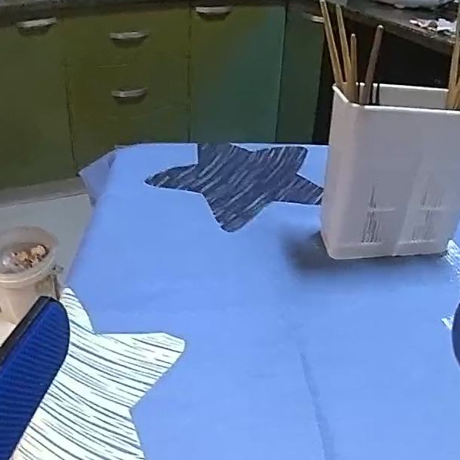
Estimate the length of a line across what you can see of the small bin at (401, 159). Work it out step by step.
True size ~ 16.6 cm
Edges: (396, 255), (415, 87)
Apparent size = sqrt((415 - 396)**2 + (255 - 87)**2) = 169 px
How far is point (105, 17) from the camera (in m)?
1.518
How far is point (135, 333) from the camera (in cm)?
34.5
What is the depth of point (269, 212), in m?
0.509
